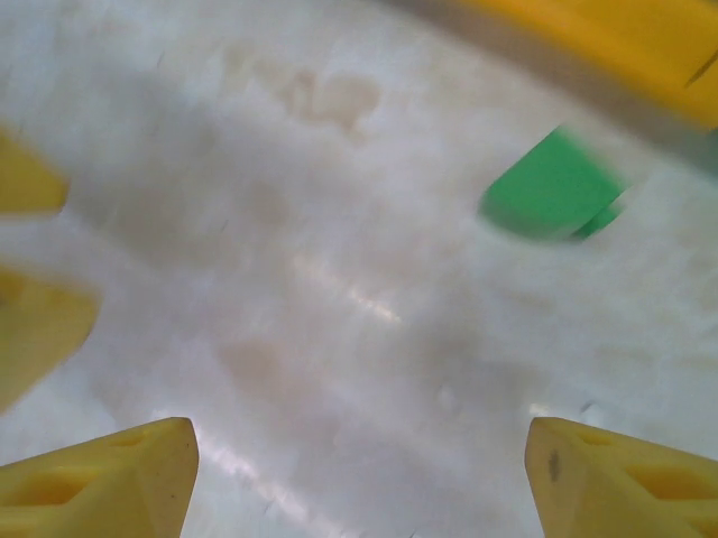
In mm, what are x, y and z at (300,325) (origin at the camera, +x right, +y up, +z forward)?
(-24, -21, 177)

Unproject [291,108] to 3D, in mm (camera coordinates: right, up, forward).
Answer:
(-29, 72, 190)

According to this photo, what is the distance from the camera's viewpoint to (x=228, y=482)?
0.17m

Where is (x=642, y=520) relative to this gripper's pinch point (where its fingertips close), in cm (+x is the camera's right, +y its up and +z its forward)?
(3.7, 0.2, -3.5)

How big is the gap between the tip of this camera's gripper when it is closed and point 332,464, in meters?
0.08

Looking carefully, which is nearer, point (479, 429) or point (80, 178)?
point (479, 429)

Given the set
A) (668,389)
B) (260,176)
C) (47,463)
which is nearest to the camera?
(47,463)

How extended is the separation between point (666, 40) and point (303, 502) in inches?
7.81

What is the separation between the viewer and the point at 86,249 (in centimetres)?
19.8

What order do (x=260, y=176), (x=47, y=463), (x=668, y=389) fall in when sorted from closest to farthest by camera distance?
(x=47, y=463), (x=668, y=389), (x=260, y=176)

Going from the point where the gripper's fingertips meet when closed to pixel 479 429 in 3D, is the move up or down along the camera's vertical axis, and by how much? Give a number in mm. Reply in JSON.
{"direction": "down", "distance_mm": 22}

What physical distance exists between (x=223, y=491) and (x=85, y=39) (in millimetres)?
220

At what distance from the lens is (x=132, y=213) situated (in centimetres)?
19.6

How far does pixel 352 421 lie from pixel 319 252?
6.8 centimetres

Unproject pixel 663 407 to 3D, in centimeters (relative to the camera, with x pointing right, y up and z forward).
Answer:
(10.6, -4.7, 15.2)

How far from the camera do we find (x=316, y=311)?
17.7 cm

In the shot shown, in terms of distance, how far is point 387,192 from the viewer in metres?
0.18

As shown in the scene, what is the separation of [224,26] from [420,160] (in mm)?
113

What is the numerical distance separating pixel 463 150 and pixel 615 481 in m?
0.14

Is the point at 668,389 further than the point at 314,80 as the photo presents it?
No

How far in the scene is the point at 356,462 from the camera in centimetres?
16.6

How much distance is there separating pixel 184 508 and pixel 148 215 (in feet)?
0.47

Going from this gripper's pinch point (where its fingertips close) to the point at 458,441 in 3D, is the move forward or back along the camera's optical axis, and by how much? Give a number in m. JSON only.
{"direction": "forward", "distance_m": 0.068}

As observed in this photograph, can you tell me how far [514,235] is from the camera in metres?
0.17

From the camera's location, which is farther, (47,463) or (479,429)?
(479,429)

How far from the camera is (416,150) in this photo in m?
0.18

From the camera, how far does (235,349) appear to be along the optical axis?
0.18m
